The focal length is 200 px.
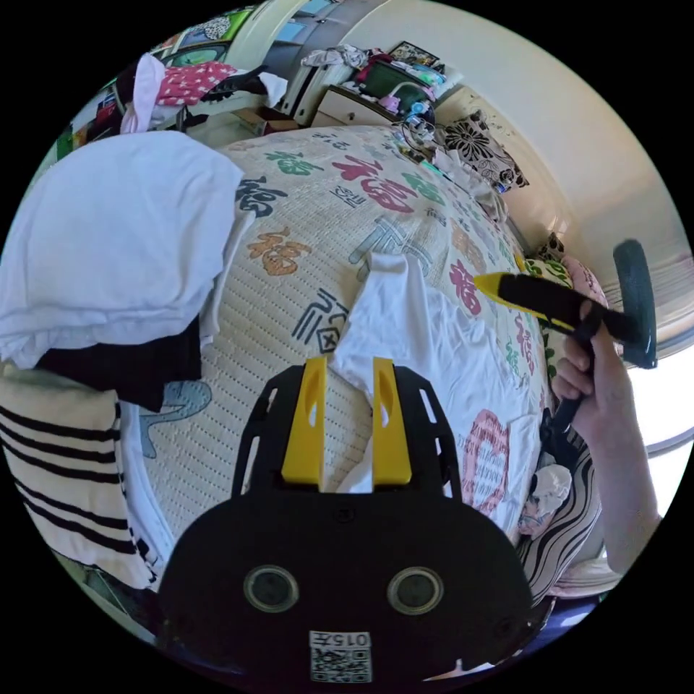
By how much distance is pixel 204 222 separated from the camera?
3.46 inches

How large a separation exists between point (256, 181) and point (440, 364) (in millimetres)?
430

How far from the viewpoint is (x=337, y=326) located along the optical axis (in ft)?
0.803

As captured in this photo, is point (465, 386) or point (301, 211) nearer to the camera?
point (301, 211)

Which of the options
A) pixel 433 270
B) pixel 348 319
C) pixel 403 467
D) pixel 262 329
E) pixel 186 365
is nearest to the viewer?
pixel 403 467

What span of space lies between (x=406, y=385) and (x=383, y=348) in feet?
0.574

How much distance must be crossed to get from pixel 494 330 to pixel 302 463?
1.859 feet

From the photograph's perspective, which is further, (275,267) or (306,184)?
(306,184)

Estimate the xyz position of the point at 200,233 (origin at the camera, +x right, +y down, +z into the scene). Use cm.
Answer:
(-8.9, -7.1, 8.8)

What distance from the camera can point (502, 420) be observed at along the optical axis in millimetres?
392

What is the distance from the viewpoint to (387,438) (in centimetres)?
7.3

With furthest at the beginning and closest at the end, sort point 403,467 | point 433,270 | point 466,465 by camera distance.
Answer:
point 433,270, point 466,465, point 403,467

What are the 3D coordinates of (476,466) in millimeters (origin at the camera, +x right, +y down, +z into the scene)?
(245, 221, 317)

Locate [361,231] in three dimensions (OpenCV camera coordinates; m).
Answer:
(0.018, -0.201, 0.299)

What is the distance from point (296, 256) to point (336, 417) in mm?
204

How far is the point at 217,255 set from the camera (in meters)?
0.102

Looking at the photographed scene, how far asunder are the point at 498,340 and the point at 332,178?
557 millimetres

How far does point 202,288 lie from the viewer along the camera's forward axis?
104 millimetres

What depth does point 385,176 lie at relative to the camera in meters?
0.432

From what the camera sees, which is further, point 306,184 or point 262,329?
point 306,184

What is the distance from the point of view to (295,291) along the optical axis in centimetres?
22.7

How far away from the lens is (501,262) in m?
0.696

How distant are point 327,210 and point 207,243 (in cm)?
25.6
